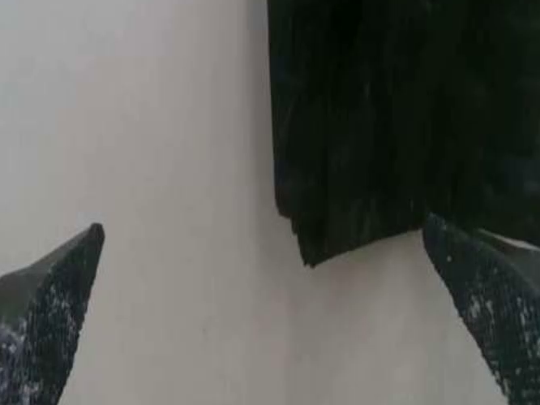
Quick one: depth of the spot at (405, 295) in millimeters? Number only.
512
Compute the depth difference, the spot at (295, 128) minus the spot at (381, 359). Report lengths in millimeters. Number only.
-147
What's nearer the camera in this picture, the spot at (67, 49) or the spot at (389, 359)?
spot at (67, 49)
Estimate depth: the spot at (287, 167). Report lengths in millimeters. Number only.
388
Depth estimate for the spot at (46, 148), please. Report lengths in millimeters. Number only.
351
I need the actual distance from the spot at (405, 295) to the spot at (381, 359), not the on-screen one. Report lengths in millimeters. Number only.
72
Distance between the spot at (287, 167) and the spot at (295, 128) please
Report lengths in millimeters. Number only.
30
